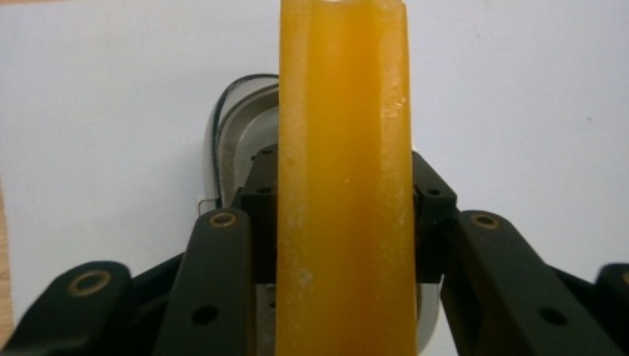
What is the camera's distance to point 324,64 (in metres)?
0.08

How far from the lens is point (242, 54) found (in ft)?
0.61

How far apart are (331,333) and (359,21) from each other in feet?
0.24

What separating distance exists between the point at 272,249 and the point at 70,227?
12.3 centimetres

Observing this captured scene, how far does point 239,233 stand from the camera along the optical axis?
72 millimetres

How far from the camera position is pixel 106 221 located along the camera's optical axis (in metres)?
0.15

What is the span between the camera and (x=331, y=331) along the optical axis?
7.0 cm

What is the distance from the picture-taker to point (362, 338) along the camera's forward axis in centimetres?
7.0

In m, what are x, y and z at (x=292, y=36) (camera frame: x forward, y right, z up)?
(0.081, -0.005, 0.036)

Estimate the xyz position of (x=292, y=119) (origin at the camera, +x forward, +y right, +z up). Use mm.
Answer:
(77, -5, 14)

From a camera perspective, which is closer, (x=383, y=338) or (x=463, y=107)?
(x=383, y=338)

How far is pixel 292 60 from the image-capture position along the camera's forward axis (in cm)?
8.0

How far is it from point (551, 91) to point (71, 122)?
30.4 cm

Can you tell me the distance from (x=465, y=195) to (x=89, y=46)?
22.8 centimetres

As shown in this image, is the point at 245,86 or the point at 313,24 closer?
the point at 313,24

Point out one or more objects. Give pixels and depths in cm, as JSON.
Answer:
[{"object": "orange block", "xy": [344, 184], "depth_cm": 7.5}]

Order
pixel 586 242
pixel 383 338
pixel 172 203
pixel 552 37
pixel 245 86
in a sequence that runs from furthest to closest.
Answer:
pixel 552 37 → pixel 586 242 → pixel 172 203 → pixel 245 86 → pixel 383 338

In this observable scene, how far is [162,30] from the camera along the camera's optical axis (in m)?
0.18
